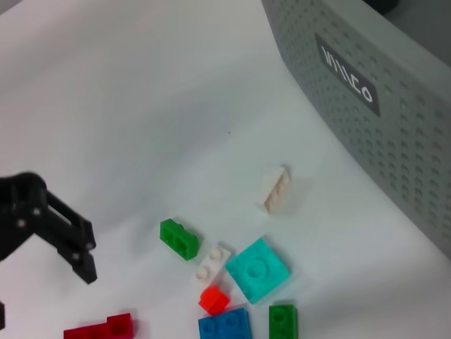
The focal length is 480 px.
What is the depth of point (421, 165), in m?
0.228
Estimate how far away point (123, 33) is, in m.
0.504
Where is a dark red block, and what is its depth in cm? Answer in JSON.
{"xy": [98, 333], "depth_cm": 32.6}
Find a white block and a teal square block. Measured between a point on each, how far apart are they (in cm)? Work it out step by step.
White block: pixel (214, 262), depth ≈ 32.5 cm
Teal square block: pixel (259, 270), depth ≈ 31.2 cm
Gap across the image ≈ 3.1 cm
Depth gap = 32.5 - 31.2 = 1.3 cm
Straight-line distance = √(gap across the image² + depth gap²) = √(3.1² + 1.3²) = 3.4 cm
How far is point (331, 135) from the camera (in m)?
0.355
